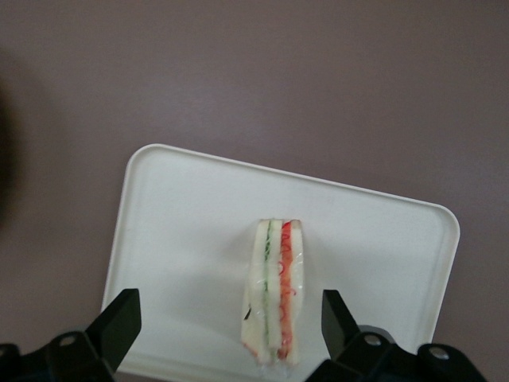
In the gripper's own coordinates, how far up or down is the sandwich from its approach axis?
(1) up by 0.073 m
(2) down by 0.073 m
=> 2
Check: the tray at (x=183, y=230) lies to the left of the end effector?
(1) Yes
(2) No
=> 1
What side-to-side motion aligns the claw with the sandwich?
(1) right by 0.032 m
(2) left by 0.032 m
=> 1
